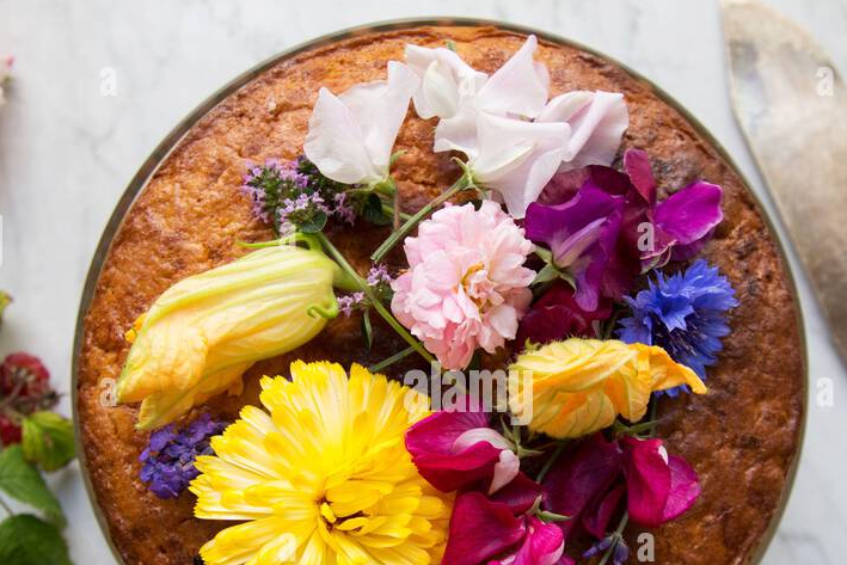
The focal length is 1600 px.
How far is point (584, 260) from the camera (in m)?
0.44
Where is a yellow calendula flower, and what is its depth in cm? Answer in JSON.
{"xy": [324, 508], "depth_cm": 42.6}
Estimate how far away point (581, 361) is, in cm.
41.3
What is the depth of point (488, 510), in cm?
43.1
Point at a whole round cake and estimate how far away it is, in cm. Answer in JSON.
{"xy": [441, 384], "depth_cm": 45.6}
